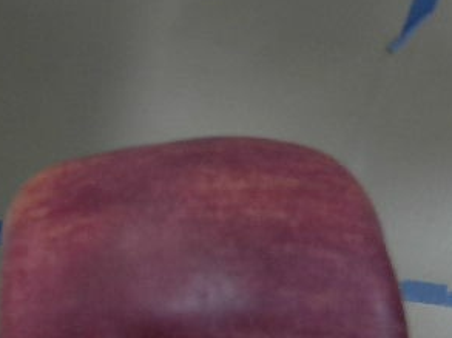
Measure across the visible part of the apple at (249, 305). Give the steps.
Actual span ≈ 7.3 cm
Opposite edges: (0, 305), (400, 305)
Span in the image = 400 − 0 = 400 px
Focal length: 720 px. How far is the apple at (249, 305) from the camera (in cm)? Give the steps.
Distance from the camera = focal length × actual span ÷ span in the image = 720 × 7.3 ÷ 400 = 13.1 cm
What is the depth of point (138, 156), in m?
0.15
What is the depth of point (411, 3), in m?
0.27
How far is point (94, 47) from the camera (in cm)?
26.5
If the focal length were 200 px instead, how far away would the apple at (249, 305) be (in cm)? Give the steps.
Distance from the camera = focal length × actual span ÷ span in the image = 200 × 7.3 ÷ 400 = 3.6 cm
